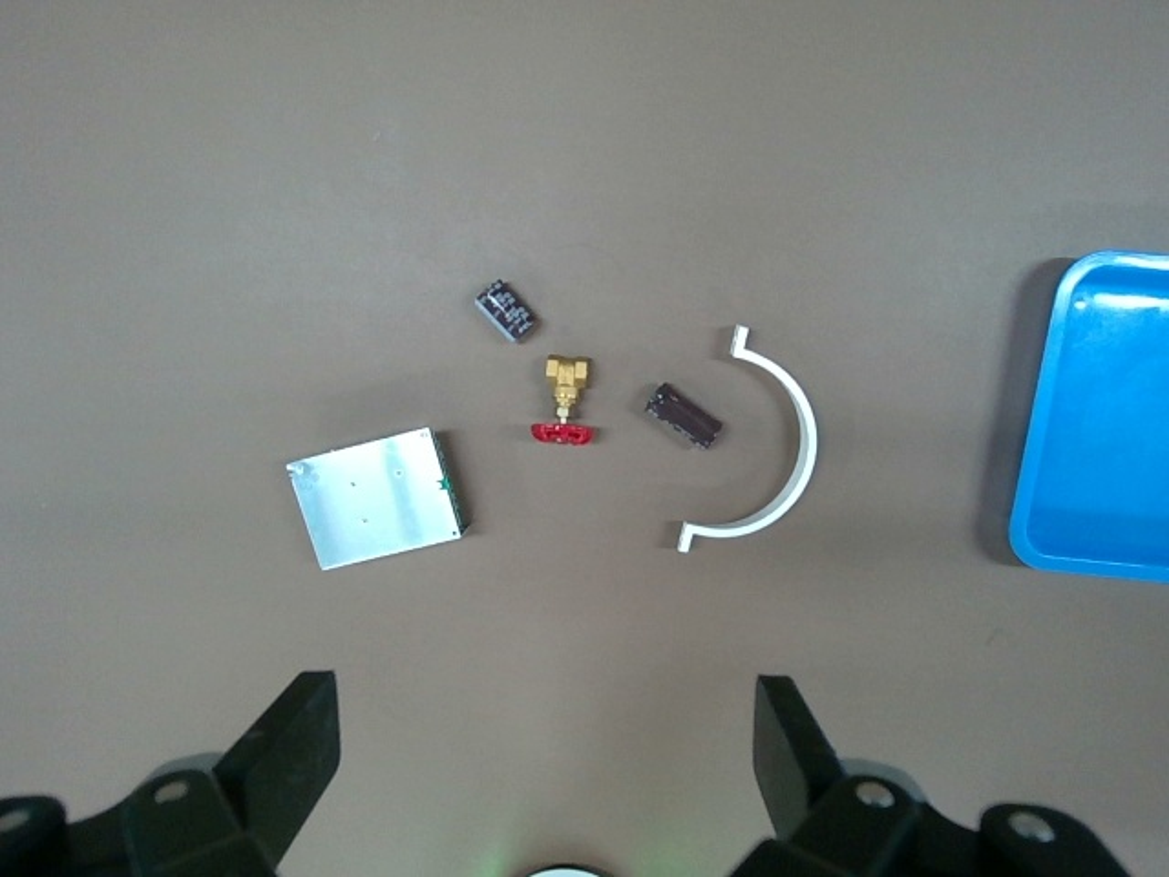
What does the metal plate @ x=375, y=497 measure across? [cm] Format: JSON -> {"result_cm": 13.2}
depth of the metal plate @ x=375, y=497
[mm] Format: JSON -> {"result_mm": 602}
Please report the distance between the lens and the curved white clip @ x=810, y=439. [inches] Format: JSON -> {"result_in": 23.3}
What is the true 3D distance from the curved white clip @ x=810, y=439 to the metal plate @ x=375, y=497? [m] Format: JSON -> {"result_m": 0.370}
